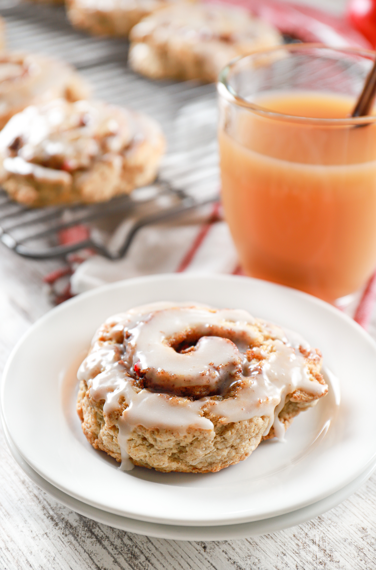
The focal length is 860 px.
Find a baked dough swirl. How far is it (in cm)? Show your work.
Pixel: (192, 386)
Opposite edges: (79, 397), (320, 374)
Size in the image = √((320 − 79)² + (397 − 374)²) = 242 px
Actual size ≈ 9.3 cm
Distance = focal length × actual size / size in the image = 860 × 9.3 / 242 = 33.0 cm
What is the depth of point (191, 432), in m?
0.312
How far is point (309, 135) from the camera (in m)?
0.395
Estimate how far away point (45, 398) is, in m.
0.347
